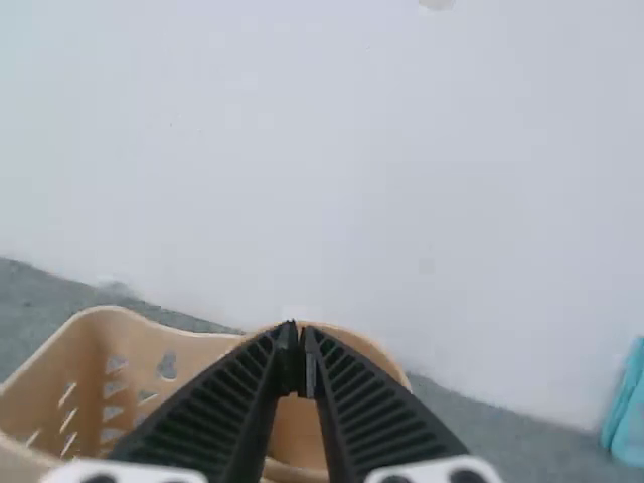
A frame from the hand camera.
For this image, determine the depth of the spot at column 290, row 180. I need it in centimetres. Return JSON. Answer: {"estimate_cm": 39.9}
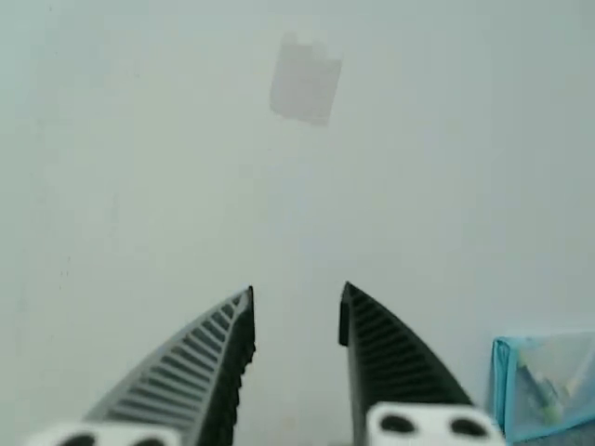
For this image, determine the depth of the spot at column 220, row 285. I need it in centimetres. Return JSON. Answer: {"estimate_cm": 32.0}
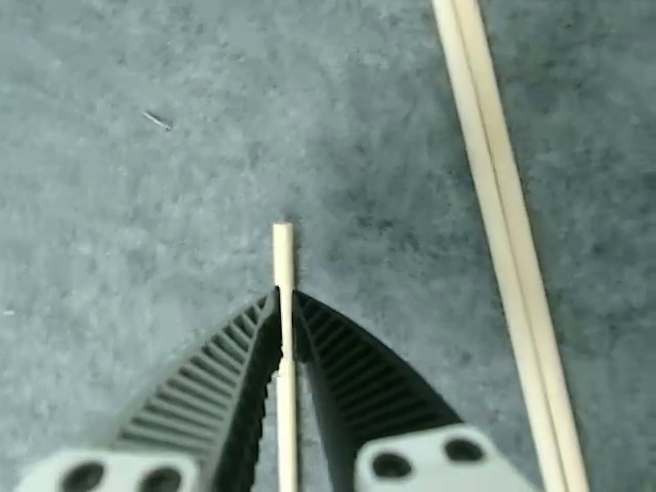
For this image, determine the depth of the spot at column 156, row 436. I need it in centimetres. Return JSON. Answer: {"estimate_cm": 8.2}
